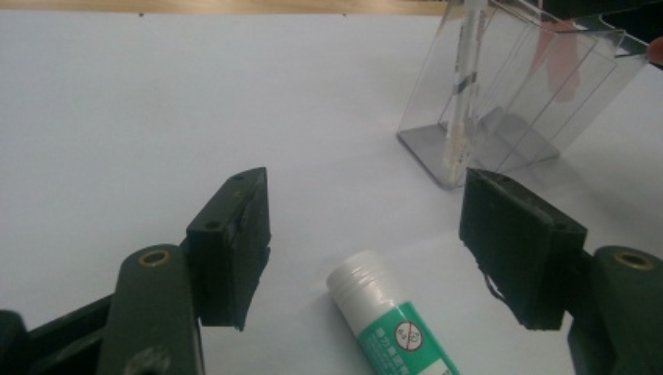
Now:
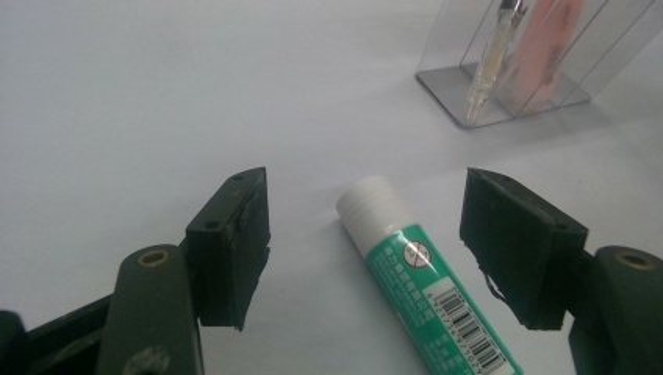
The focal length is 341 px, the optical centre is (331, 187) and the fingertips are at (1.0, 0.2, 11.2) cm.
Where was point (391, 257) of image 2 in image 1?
[383, 339]
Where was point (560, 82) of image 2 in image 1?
[533, 138]
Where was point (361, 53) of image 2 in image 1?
[345, 113]
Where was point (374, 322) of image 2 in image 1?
out of view
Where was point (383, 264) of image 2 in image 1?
[376, 347]
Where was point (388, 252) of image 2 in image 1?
[380, 334]
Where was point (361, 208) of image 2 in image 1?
[353, 286]
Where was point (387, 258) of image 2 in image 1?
[379, 340]
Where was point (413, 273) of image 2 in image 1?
[406, 356]
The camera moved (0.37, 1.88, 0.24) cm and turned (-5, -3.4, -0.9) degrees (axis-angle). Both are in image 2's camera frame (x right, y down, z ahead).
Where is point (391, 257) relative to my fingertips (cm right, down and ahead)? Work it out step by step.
In image 1: (383, 339)
Lens distortion: small
Without the rotation = (383, 339) rotated by (5, 3.4, 0.9) degrees = (400, 307)
Shift in y = 307 - 257 = 50 px
Pixels from centre = 307 - 187 = 120 px
Depth = (focal length × move down - pixels from centre × move ahead) / shift = (341 × 1.88 - 120 × 0.24) / 50 = (641.08 - 28.8) / 50 = 612.28 / 50 = 12.2 cm
Right of the camera = (x - centre x) × depth / focal length = (391 - 331) × 12.2 / 341 = 2.1 cm
Down from the camera = (y - centre y) × depth / focal length = (257 - 187) × 12.2 / 341 = 2.5 cm
From the fingertips = (right, down, depth) - fingertips = (2.1, 2.5, 12.2) - (1.0, 0.2, 11.2) = (1.1, 2.3, 1.0) cm
Would closing now pinch that exact spot? no
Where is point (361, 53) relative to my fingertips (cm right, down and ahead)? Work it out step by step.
In image 1: (345, 113)
Lens distortion: small
Without the rotation = (345, 113) rotated by (5, 3.4, 0.9) degrees = (367, 81)
Shift in y = 81 - 53 = 28 px
Pixels from centre = 81 - 187 = -106 px
Depth = (focal length × move down - pixels from centre × move ahead) / shift = (341 × 1.88 - (-106) × 0.24) / 28 = (641.08 - (-25.44)) / 28 = 666.52 / 28 = 23.8 cm
Right of the camera = (x - centre x) × depth / focal length = (361 - 331) × 23.8 / 341 = 2.1 cm
Down from the camera = (y - centre y) × depth / focal length = (53 - 187) × 23.8 / 341 = -9.4 cm
From the fingertips = (right, down, depth) - fingertips = (2.1, -9.4, 23.8) - (1.0, 0.2, 11.2) = (1.1, -9.6, 12.6) cm
Would closing now pinch that exact spot? no
